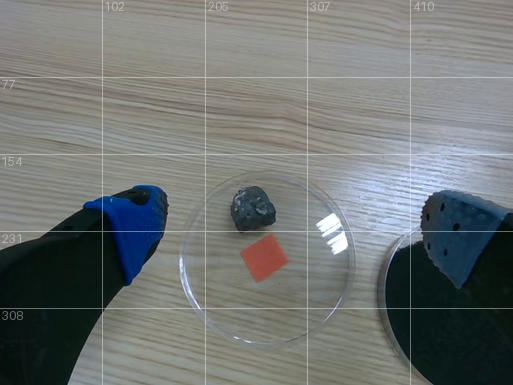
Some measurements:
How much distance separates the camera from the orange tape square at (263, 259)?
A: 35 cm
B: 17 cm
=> B: 17 cm
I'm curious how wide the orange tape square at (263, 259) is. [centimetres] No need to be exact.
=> 2 cm
